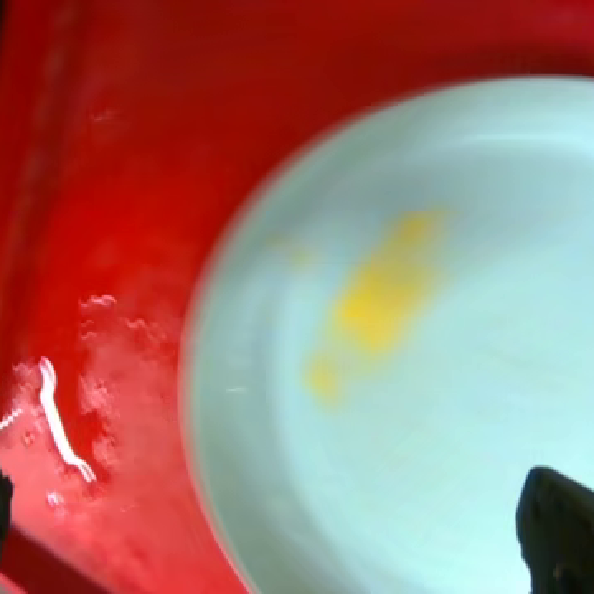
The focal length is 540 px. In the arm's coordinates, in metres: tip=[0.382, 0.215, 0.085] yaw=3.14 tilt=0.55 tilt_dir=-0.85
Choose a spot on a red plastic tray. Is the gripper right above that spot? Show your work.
Red plastic tray: pixel (157, 96)
Going straight down, the gripper lands at: (363, 394)
Error right in the image ≈ -0.081 m
Error up in the image ≈ 0.108 m
Image right, in the arm's axes = (cos(yaw), sin(yaw)) = (cos(3.14), sin(3.14)) = (-1.000, 0.002)
Image up, in the arm's axes = (-sin(yaw), cos(yaw)) = (-0.002, -1.000)
Move = error right · image right + error up · image up = -0.081 · (-1.000, 0.002) + 0.108 · (-0.002, -1.000) = (0.081, -0.108) m
New position = tip + move = (0.382, 0.215) + (0.081, -0.108) = (0.463, 0.107) m
Length of the move = √(0.081² + (-0.108)²) = 0.135 m
Lined up (within 0.02 m)? 0.135 ≥ 0.02, so no
